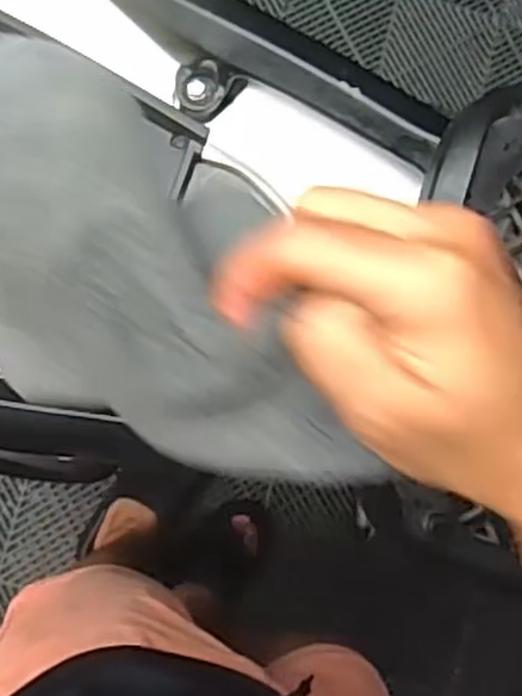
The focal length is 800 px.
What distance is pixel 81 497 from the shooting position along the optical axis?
1.367 metres

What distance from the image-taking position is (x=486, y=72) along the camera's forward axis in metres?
1.548

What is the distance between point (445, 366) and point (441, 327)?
11 millimetres

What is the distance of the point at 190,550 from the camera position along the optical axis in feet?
4.215

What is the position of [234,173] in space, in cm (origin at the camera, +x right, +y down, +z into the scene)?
(-2.0, -12.7, 56.7)

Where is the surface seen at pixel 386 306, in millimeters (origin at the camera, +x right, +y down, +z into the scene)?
(35, -12, 226)

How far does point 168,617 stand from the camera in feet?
2.202

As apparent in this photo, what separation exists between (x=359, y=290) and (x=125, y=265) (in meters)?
0.075

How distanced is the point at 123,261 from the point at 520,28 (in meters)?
1.532

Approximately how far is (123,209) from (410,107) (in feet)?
1.008

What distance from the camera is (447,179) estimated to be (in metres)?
0.449

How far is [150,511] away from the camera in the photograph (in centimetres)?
126.7

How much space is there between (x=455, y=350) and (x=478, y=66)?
4.849ft

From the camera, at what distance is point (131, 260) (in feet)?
0.821

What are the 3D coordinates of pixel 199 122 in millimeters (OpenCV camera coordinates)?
(-46, -167, 573)

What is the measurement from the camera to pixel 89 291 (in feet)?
0.818

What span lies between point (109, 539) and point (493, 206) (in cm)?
95.6

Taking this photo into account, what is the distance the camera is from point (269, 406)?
266 mm
